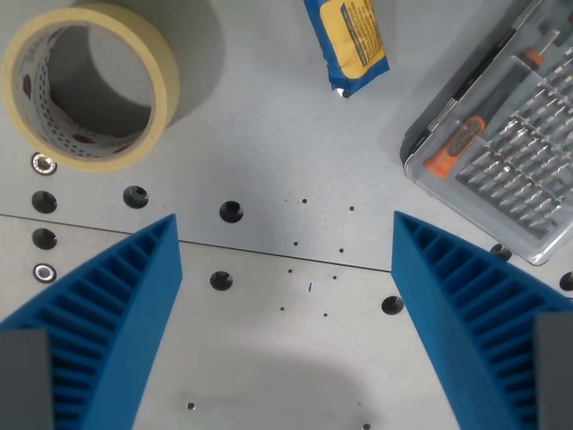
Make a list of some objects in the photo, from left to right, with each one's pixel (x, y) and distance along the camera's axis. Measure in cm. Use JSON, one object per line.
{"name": "masking tape roll", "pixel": [25, 83], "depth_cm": 32.7}
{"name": "blue yellow snack wrapper", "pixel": [347, 33], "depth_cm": 32.4}
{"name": "orange black screwdriver", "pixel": [440, 164], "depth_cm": 37.0}
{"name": "screwdriver bit set case", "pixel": [500, 153], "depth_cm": 36.6}

